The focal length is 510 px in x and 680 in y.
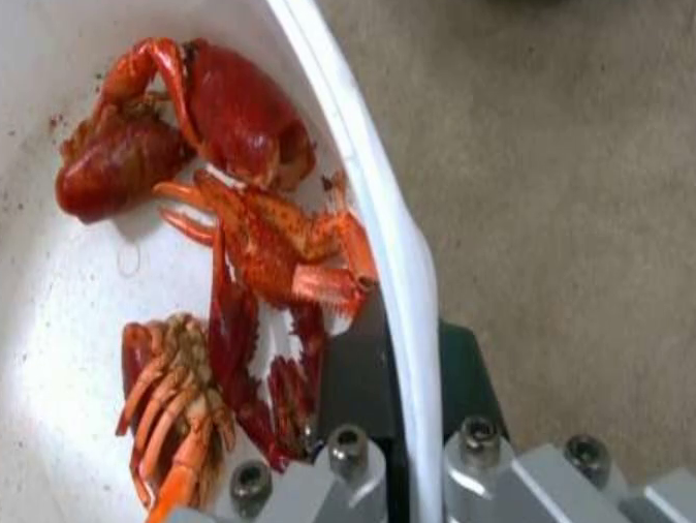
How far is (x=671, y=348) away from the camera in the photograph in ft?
2.12

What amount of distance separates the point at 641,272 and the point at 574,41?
250mm

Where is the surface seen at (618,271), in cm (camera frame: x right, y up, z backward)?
(36.1, -1.0, -67.2)

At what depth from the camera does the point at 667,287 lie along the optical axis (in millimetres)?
650

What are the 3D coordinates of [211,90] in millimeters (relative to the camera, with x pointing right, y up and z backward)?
(-44, 41, -164)

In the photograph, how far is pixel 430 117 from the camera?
0.78 meters

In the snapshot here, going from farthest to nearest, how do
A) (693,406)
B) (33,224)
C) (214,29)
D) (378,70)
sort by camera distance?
1. (378,70)
2. (693,406)
3. (33,224)
4. (214,29)

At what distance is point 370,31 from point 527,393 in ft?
1.58

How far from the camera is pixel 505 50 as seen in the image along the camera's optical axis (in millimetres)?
734

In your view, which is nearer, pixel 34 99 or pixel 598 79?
pixel 34 99

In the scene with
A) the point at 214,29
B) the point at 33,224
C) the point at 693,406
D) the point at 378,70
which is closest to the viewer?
the point at 214,29

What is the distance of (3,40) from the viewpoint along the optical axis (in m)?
0.17

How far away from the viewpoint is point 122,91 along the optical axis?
0.561 ft

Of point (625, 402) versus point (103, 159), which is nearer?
point (103, 159)

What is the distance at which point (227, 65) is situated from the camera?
0.536 feet

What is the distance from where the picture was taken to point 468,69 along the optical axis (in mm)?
756

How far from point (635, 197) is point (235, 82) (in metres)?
0.65

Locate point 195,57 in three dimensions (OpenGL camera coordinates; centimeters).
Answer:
(-4.9, 4.9, -16.5)

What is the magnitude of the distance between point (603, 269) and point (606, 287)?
1.9cm

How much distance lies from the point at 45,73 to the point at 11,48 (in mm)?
11

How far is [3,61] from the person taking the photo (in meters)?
0.17

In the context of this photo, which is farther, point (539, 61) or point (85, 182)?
point (539, 61)

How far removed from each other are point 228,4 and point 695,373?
699mm
